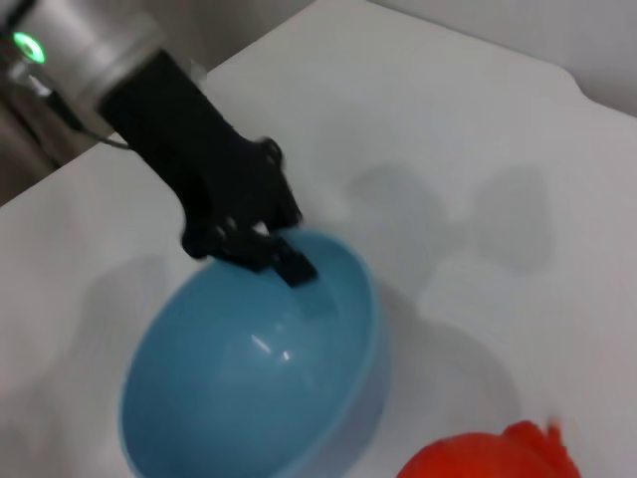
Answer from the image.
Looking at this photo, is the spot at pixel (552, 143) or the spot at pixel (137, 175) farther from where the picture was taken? the spot at pixel (137, 175)
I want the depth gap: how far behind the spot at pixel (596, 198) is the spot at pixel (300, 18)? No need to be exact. 35 centimeters
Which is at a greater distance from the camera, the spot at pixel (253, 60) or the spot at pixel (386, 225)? the spot at pixel (253, 60)
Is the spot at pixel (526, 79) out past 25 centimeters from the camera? yep
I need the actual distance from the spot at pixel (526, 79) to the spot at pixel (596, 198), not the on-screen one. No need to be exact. 16 centimeters
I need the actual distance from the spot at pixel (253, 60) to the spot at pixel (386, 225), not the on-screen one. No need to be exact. 36 centimeters
